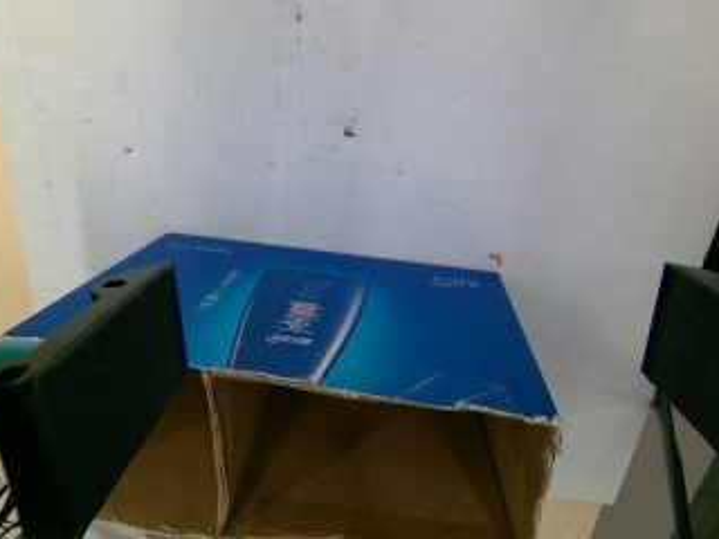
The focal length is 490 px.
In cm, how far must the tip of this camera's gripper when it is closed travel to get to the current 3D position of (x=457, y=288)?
21.4

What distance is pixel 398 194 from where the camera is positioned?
0.339 meters

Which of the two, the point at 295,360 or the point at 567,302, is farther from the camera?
the point at 567,302

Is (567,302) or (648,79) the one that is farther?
(567,302)

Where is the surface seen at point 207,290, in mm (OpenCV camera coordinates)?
(-86, 12, 279)

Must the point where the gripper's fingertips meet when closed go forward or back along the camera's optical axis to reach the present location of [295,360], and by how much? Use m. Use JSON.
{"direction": "forward", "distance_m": 0.109}

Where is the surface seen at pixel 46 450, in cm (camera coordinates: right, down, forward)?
(-4.1, 2.3, 6.4)

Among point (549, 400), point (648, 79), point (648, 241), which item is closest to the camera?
point (549, 400)

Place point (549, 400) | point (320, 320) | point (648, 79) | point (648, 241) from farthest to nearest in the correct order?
point (648, 241)
point (648, 79)
point (320, 320)
point (549, 400)

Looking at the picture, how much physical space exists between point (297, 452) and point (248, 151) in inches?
7.89

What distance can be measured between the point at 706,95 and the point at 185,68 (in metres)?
0.334

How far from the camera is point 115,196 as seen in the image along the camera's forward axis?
35.6 cm

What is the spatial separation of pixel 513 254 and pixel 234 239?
0.667 ft

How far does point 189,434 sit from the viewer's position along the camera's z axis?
1.011 ft

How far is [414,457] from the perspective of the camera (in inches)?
12.07

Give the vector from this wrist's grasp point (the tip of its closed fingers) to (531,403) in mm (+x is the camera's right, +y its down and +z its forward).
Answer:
(63, 51, 98)

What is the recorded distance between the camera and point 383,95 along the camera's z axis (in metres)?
0.315

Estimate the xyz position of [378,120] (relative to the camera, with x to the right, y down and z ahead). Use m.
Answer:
(0.013, -0.099, 0.322)

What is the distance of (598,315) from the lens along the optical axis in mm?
363

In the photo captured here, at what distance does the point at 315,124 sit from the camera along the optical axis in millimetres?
325

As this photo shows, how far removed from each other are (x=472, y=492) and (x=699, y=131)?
0.888 ft

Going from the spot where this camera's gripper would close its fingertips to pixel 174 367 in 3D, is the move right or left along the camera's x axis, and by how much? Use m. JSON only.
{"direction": "left", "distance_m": 0.050}

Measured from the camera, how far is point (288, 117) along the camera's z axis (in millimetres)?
325

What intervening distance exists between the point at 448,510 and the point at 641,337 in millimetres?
211

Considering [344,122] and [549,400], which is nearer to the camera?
[549,400]

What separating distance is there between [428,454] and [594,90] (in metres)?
0.254

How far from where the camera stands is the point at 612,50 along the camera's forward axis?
0.969 feet
